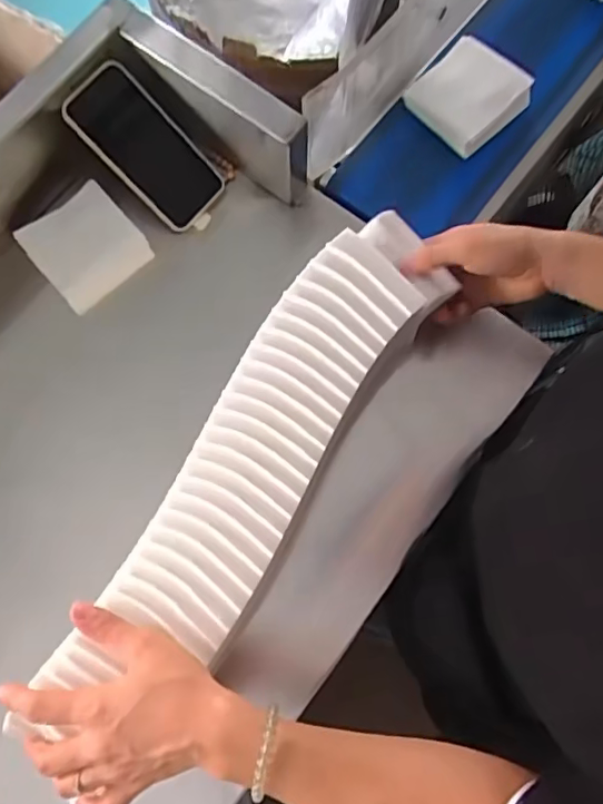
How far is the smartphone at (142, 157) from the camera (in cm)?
60.8
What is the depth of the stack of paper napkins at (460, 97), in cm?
63.5
